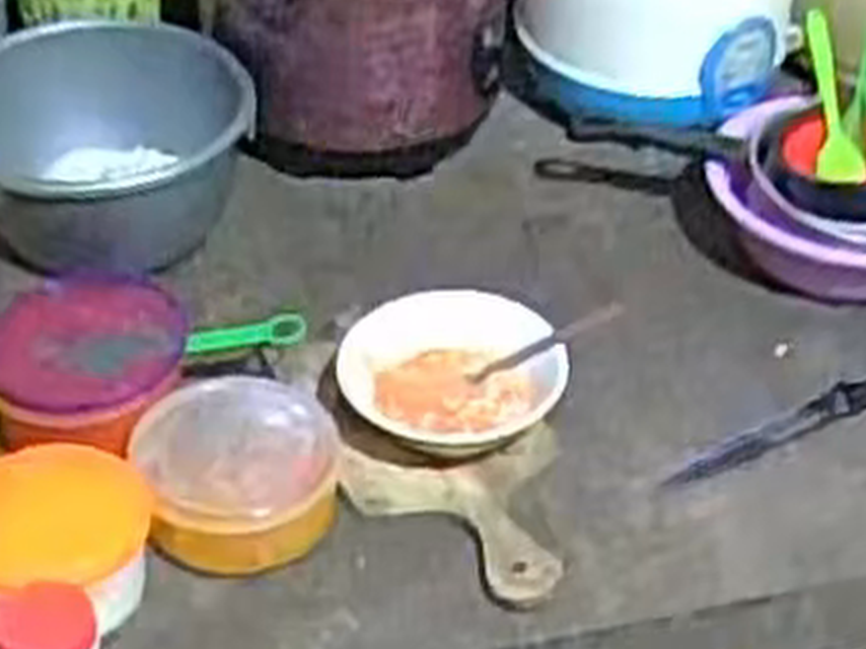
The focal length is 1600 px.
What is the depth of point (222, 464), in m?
1.034
